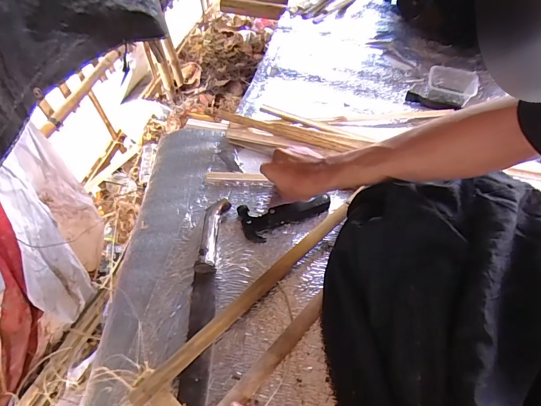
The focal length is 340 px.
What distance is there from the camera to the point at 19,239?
2.621 feet

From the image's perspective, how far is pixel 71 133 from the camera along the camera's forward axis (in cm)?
134.9

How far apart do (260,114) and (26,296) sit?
2.390 ft

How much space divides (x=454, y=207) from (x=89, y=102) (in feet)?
4.292

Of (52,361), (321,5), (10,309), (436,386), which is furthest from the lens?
(321,5)

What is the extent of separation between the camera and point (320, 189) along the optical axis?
1.719 ft

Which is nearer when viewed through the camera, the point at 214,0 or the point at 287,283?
the point at 287,283

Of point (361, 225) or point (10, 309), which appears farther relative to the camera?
point (10, 309)

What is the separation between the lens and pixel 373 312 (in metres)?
0.421

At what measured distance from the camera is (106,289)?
1082 millimetres

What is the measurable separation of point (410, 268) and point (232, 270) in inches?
10.21

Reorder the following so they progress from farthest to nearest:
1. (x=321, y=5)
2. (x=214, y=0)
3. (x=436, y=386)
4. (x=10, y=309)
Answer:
(x=214, y=0), (x=321, y=5), (x=10, y=309), (x=436, y=386)

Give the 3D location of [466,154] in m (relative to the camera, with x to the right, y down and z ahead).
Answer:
(0.239, -0.059, 0.417)

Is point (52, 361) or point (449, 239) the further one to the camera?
point (52, 361)

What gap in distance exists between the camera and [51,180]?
971 mm

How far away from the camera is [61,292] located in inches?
37.69

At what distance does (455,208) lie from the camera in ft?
1.432

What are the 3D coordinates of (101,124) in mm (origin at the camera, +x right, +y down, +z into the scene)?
(-670, -309, 1395)

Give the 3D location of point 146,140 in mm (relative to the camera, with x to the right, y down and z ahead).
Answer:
(-531, -267, 1496)

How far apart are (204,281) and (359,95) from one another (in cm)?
61.1

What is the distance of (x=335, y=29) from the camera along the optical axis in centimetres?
105.6

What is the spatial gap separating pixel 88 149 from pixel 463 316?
147.1 centimetres

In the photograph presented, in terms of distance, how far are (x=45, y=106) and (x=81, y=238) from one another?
42.7cm
